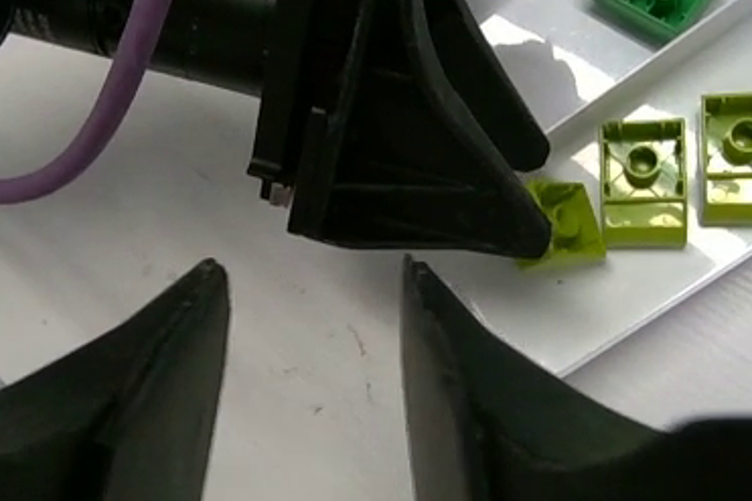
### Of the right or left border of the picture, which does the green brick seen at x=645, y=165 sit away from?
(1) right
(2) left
2

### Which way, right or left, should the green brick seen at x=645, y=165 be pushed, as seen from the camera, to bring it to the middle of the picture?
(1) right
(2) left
2

